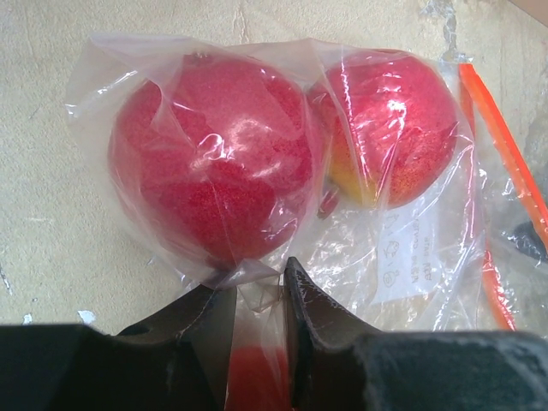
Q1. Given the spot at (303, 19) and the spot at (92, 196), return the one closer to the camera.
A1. When the spot at (303, 19) and the spot at (92, 196) are compared by distance to the camera, the closer is the spot at (92, 196).

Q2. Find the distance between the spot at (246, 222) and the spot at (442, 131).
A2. The direct distance between the spot at (246, 222) and the spot at (442, 131) works out to 4.0 inches.

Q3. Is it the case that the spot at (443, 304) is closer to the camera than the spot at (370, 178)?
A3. No

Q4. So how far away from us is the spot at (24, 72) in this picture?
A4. From where the picture was taken, the spot at (24, 72) is about 5.3 inches away.

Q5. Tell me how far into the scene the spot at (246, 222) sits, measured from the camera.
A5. The camera is separated from the spot at (246, 222) by 4.1 inches.

